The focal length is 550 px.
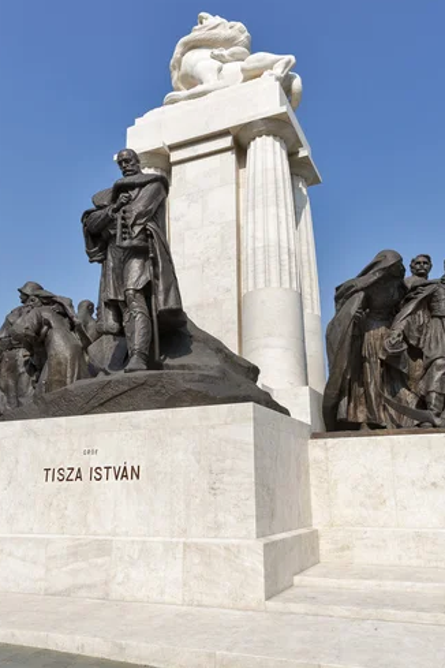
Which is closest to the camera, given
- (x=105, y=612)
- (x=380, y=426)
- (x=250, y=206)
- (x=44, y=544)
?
(x=105, y=612)

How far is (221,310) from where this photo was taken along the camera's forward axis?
12300 mm

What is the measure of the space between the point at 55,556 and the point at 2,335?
7.20 metres

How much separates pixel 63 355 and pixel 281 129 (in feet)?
25.4

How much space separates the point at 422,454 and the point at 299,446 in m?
1.65

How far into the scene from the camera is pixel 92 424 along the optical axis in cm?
672

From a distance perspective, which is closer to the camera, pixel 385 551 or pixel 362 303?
pixel 385 551

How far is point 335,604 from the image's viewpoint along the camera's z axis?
4.89 metres

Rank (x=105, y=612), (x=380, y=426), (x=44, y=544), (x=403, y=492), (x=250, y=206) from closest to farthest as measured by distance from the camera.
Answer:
1. (x=105, y=612)
2. (x=44, y=544)
3. (x=403, y=492)
4. (x=380, y=426)
5. (x=250, y=206)

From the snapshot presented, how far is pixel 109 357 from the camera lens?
27.2 feet

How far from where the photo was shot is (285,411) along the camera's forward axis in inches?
329

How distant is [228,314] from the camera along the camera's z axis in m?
12.2

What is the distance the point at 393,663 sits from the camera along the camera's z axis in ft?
11.7

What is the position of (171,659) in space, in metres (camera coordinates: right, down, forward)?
(-0.37, 2.36, 3.99)

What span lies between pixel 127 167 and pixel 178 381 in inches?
144

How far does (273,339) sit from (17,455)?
229 inches

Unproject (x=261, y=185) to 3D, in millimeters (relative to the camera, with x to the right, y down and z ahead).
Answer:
(889, -3394, 12508)

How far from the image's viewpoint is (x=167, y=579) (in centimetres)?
548

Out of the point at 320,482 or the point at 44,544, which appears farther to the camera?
the point at 320,482

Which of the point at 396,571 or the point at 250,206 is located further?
the point at 250,206

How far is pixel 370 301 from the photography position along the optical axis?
9.37 meters

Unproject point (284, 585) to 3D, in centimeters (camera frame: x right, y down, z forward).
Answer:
(64, 260, 566)

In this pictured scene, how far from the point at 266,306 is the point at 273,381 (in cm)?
161
